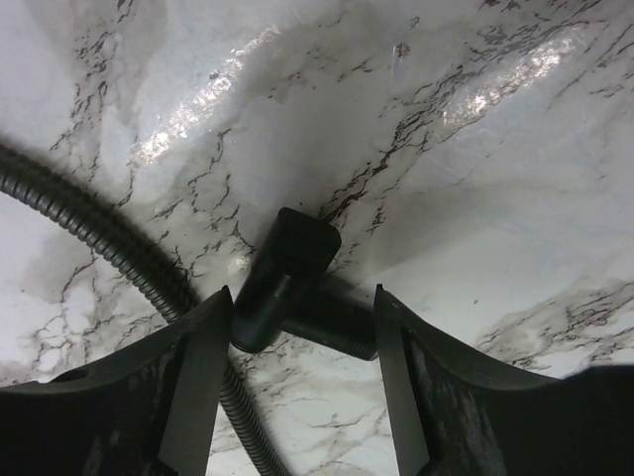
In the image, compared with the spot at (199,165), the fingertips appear lower.
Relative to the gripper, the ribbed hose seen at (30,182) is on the left.
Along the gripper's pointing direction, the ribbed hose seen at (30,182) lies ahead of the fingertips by 1 inch.
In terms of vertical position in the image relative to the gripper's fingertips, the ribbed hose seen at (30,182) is further up.
